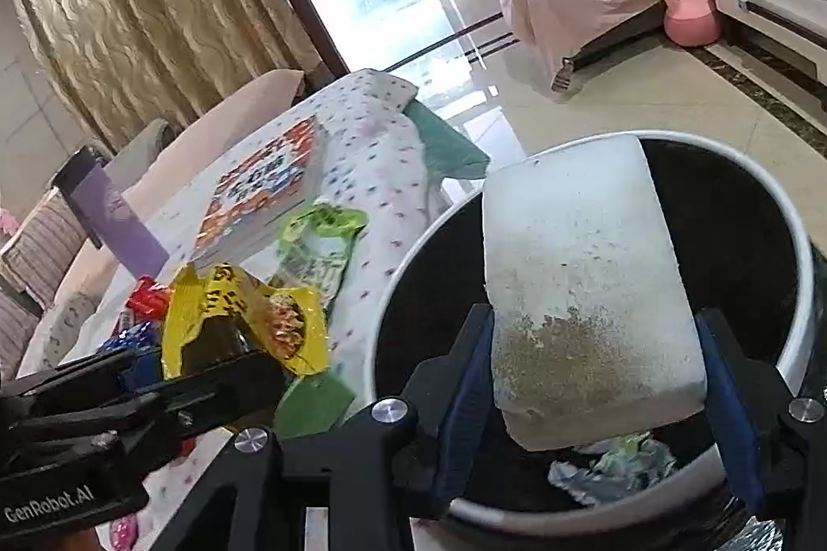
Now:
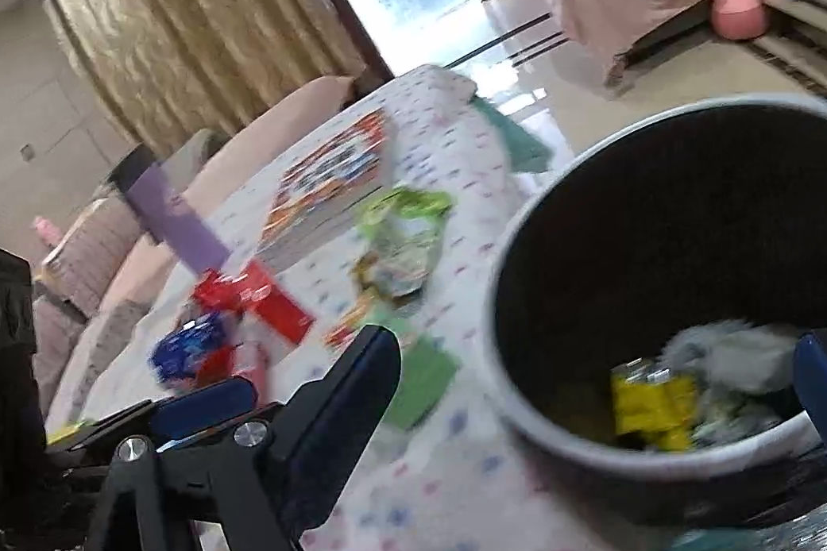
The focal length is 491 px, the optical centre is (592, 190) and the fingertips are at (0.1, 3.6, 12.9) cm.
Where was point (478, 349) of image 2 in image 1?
[366, 378]
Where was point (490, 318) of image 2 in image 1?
[377, 352]
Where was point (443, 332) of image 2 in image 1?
[343, 358]
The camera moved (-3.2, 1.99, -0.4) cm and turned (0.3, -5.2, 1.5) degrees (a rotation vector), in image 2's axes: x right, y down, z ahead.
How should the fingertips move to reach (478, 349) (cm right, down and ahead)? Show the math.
In image 1: (366, 378)
Lens distortion: too large to triangulate
Depth ~ 19.6 cm
Right of the camera ~ -4.8 cm
Down from the camera ~ 6.7 cm
Offset = (right, down, depth) - fingertips = (-4.8, 6.7, 19.6) - (0.1, 3.6, 12.9) = (-4.9, 3.1, 6.7) cm
Between the fingers? no
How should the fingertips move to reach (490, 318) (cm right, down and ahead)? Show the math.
In image 1: (377, 352)
Lens distortion: too large to triangulate
Depth ~ 21.3 cm
Right of the camera ~ -4.6 cm
Down from the camera ~ 5.8 cm
Offset = (right, down, depth) - fingertips = (-4.6, 5.8, 21.3) - (0.1, 3.6, 12.9) = (-4.7, 2.2, 8.4) cm
Between the fingers? no
